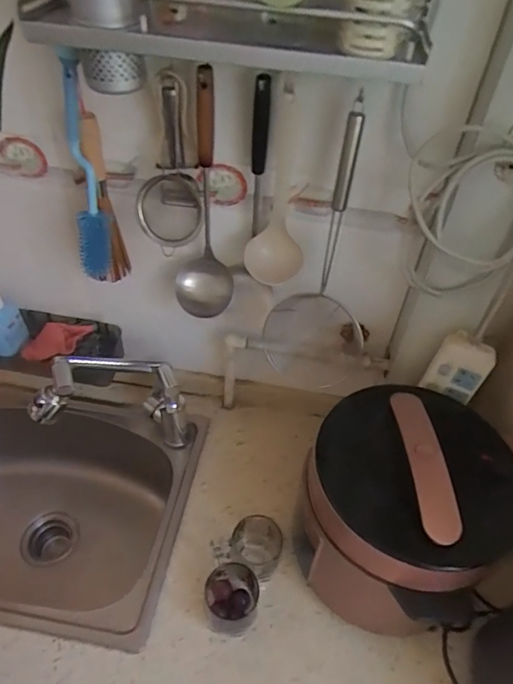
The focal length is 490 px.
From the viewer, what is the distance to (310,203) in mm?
695

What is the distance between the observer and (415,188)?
1.961ft

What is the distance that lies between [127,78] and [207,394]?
0.615 metres

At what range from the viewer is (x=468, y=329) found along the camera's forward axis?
2.323 feet

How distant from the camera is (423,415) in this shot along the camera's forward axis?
652 mm

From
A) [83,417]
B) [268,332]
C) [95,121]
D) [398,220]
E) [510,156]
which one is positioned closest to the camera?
[510,156]

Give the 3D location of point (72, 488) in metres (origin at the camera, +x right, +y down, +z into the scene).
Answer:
(-0.393, 0.313, 1.050)

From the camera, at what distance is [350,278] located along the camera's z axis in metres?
0.767

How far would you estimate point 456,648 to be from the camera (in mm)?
714

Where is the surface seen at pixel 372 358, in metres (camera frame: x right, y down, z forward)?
(0.201, 0.028, 0.852)

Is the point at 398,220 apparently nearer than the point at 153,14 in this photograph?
No

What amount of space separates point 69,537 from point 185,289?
1.983ft

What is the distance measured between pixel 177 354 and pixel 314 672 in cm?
56.0

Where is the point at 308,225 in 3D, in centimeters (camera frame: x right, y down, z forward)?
(7.7, -17.2, 72.7)

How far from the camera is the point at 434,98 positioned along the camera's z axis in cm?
57.1

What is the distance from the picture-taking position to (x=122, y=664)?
66.6 centimetres

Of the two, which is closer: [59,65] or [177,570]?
[59,65]

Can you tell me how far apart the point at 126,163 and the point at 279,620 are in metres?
0.696

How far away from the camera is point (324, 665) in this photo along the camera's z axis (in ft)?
2.254

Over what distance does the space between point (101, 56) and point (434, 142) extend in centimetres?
37.5

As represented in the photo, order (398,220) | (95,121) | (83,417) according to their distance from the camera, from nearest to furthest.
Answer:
1. (95,121)
2. (398,220)
3. (83,417)

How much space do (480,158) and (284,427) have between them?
1.871 feet

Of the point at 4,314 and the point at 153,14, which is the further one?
the point at 4,314
